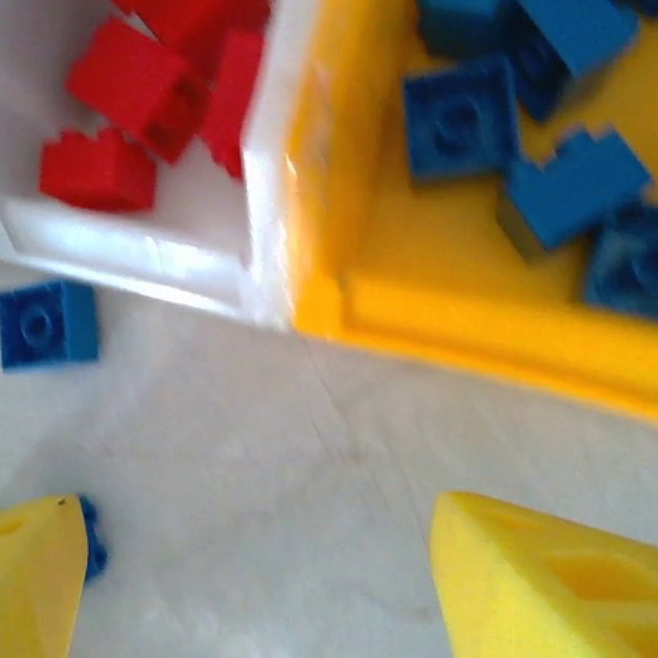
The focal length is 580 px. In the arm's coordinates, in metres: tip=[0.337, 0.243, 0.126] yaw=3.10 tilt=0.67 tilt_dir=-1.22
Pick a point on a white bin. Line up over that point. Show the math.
White bin: at (120, 252)
Going straight down, the gripper lands at: (351, 454)
Error right in the image: about -0.067 m
Error up in the image: about 0.067 m
Image right, in the arm's axes = (cos(yaw), sin(yaw)) = (cos(3.10), sin(3.10)) = (-0.999, 0.042)
Image up, in the arm's axes = (-sin(yaw), cos(yaw)) = (-0.042, -0.999)
Move = error right * image right + error up * image up = -0.067 * (-0.999, 0.042) + 0.067 * (-0.042, -0.999) = (0.064, -0.070) m
Target = tip + move = (0.337, 0.243) + (0.064, -0.070) = (0.401, 0.173) m
Length of the move = sqrt(0.064^2 + (-0.070)^2) = 0.095 m
Lined up already (within 0.02 m)? 0.095 >= 0.02, so no
